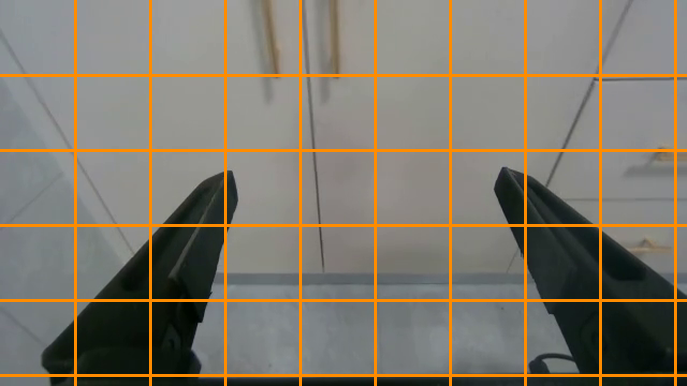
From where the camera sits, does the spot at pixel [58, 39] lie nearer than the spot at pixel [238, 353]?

yep

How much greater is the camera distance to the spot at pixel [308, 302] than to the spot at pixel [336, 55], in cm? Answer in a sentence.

The spot at pixel [308, 302] is farther by 38.0 cm.

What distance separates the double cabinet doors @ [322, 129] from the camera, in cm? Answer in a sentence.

That's 53.2 cm.

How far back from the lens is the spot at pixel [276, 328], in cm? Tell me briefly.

About 77.2 cm from the camera.

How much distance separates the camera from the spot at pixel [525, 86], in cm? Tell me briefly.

49.2 cm.

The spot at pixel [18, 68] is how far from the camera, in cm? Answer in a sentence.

It's roughly 47.3 cm from the lens.

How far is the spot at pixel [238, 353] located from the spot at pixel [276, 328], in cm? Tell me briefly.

~9.0 cm

